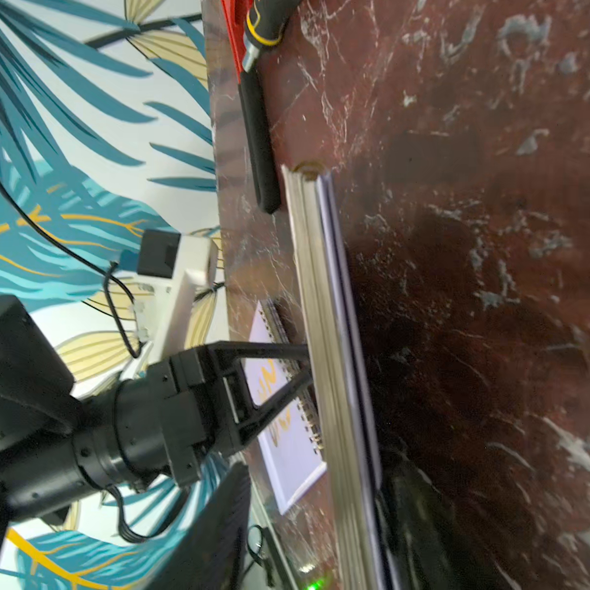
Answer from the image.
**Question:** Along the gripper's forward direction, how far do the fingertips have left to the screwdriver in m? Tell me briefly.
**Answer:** 0.21m or so.

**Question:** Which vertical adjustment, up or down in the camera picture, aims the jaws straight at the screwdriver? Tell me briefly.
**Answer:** I'd say up.

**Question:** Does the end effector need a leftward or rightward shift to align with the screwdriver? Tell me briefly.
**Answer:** left

